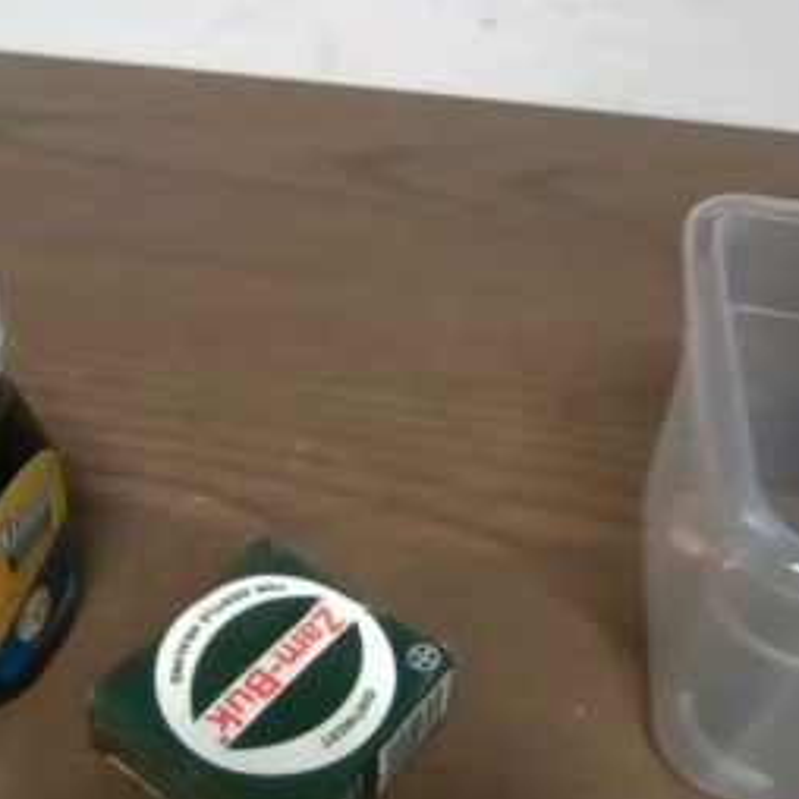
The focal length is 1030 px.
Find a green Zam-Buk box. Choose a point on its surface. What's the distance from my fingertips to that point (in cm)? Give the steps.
Where the fingertips would meet: pixel (394, 747), depth ~ 9.5 cm
Green Zam-Buk box: pixel (265, 715), depth ~ 23.0 cm
Ahead = object depth - fingertip depth = 23.0 - 9.5 = 13.5 cm
Right of the fingertips ~ -3.0 cm
Down from the fingertips ~ 4.0 cm
Straight-line distance = sqrt(ahead**2 + right**2 + down**2) = sqrt(13.5**2 + (-3.0)**2 + 4.0**2) = 14.4 cm
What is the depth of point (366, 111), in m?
0.563
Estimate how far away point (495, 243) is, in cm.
45.9
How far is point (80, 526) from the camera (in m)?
0.305
